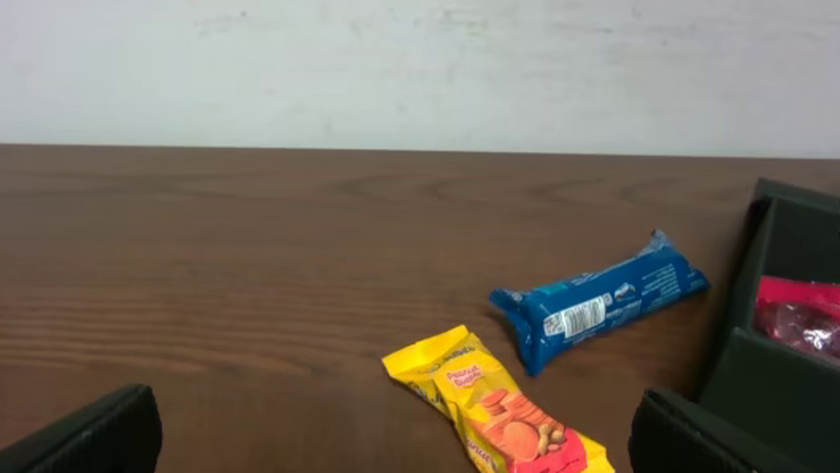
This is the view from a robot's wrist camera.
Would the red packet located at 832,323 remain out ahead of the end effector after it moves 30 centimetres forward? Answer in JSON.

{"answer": false}

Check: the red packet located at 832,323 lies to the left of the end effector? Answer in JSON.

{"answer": false}

